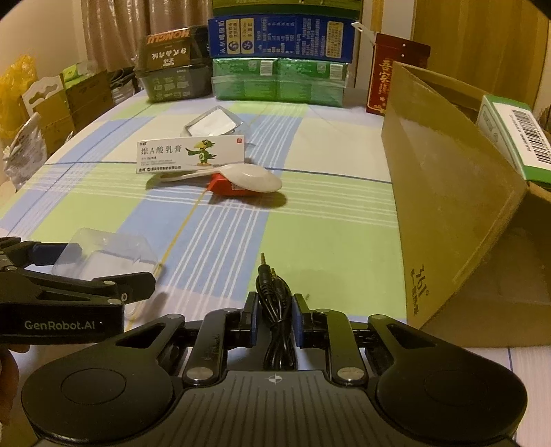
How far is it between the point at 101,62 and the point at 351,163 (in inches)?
78.13

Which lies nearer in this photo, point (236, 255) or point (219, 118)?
point (236, 255)

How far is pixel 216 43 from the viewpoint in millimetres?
391

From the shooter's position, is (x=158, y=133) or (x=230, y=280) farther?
(x=158, y=133)

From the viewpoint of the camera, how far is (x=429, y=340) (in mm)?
66

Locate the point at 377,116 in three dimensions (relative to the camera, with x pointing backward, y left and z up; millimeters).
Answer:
(-430, -202, 232)

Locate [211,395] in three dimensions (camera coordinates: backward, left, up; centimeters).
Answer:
(-4.9, 1.4, -3.6)

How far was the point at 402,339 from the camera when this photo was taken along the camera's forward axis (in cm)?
7.2

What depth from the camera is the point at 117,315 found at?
0.350ft

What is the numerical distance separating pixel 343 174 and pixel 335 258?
5.01 inches

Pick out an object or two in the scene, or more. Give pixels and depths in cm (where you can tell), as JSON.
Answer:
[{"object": "cardboard box", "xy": [447, 192], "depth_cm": 12.0}, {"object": "red packet", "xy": [224, 187], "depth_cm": 24.6}, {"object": "green-and-white carton", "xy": [513, 137]}, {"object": "black audio cable", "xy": [275, 309]}, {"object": "white spoon", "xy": [240, 177], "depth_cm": 23.4}]

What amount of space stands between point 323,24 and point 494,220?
0.45 meters

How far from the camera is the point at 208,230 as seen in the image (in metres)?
0.22

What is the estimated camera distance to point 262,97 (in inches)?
18.05

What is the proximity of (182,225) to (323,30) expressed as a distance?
0.41m

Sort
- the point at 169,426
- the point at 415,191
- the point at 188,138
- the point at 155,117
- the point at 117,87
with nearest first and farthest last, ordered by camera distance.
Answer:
the point at 169,426, the point at 415,191, the point at 188,138, the point at 155,117, the point at 117,87

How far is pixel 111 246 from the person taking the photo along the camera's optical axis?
208 millimetres

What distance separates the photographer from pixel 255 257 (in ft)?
0.67
